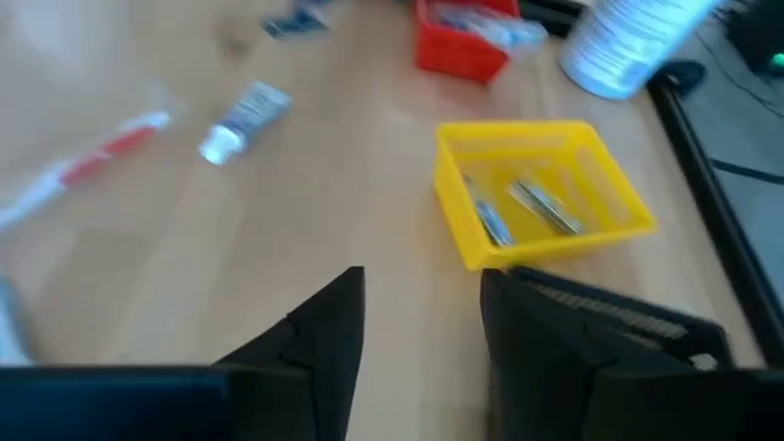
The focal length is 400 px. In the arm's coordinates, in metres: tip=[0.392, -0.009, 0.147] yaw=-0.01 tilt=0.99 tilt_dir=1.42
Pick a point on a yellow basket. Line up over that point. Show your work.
Yellow basket: at (545, 152)
Going straight down, the gripper lands at: (351, 401)
Offset right in the picture ≈ 0.159 m
Offset up in the picture ≈ 0.209 m
Picture right, in the arm's axes = (cos(yaw), sin(yaw)) = (cos(-0.01), sin(-0.01)) = (1.000, -0.010)
Picture up, in the arm's axes = (-sin(yaw), cos(yaw)) = (0.010, 1.000)
Move = offset right × picture right + offset up × picture up = 0.159 × (1.000, -0.010) + 0.209 × (0.010, 1.000) = (0.161, 0.207) m
Goal = tip + move = (0.392, -0.009) + (0.161, 0.207) = (0.553, 0.198) m
Length of the move = √(0.161² + 0.207²) = 0.262 m
Lined up before moving (within 0.02 m)? 0.262 ≥ 0.02, so no
